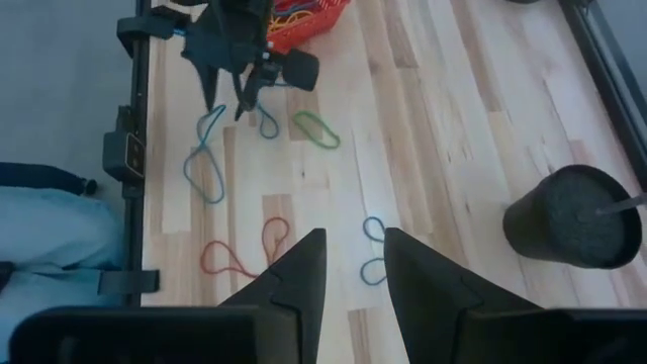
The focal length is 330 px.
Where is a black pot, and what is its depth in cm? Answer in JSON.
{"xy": [556, 231], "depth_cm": 36.6}
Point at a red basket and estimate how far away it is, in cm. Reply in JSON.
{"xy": [295, 33], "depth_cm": 47.3}
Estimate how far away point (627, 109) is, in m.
0.537
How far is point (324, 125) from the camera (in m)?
0.467
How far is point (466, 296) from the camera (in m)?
0.063
